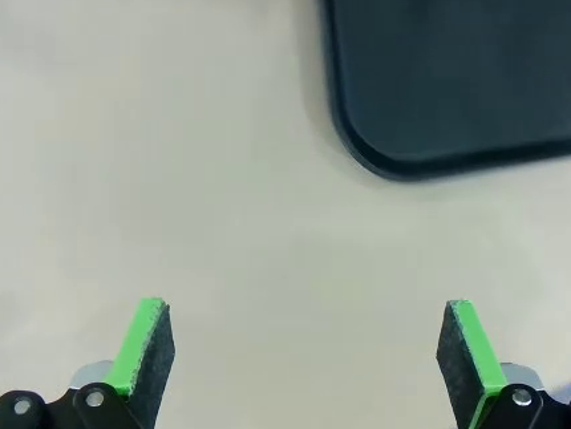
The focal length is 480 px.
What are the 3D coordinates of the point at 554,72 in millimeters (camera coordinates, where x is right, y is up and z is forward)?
(204, 107, 315)

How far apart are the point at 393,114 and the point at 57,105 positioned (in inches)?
8.47

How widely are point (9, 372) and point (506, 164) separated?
40.3 centimetres

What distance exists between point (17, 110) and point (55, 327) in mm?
151

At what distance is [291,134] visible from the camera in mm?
301

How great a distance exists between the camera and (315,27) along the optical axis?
283 mm

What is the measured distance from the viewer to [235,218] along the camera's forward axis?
0.310 metres

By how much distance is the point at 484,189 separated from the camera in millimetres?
336

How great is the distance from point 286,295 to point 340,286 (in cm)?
3.9

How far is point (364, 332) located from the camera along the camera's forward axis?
35.1 centimetres

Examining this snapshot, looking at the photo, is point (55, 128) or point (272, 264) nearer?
point (55, 128)

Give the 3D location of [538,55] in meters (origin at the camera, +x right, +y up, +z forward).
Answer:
(0.187, 0.118, 0.309)

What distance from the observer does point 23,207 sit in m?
0.285

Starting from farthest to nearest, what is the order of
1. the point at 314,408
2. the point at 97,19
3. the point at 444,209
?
1. the point at 314,408
2. the point at 444,209
3. the point at 97,19

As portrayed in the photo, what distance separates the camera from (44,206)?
0.288m

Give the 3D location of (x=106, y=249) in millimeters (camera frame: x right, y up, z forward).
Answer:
(-118, -23, 302)

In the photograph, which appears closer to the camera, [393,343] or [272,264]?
[272,264]

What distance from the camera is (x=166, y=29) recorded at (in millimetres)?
270

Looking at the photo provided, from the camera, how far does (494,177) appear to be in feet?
1.097

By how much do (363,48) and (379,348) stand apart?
0.726 feet

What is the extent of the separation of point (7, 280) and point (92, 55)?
16.5cm

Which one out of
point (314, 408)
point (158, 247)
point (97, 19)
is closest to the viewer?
point (97, 19)

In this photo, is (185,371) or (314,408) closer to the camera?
(185,371)
